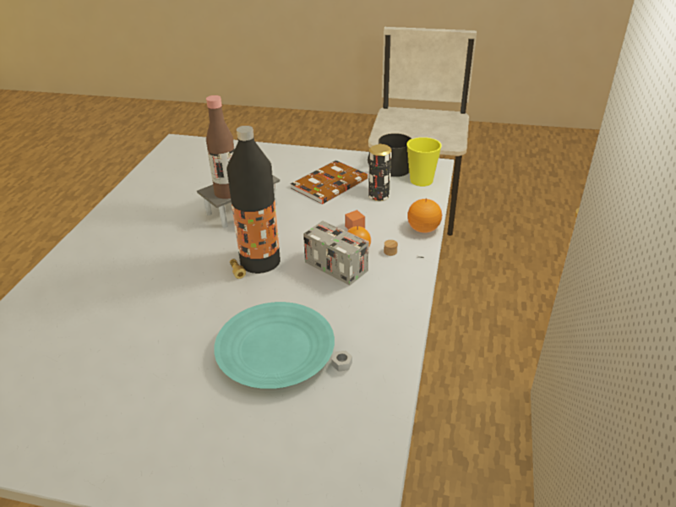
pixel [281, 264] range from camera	1.30 meters
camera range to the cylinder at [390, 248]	1.31 meters
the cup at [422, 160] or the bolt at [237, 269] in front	the bolt
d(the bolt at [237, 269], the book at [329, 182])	0.41 meters
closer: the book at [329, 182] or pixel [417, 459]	the book at [329, 182]
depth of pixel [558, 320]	1.77 meters
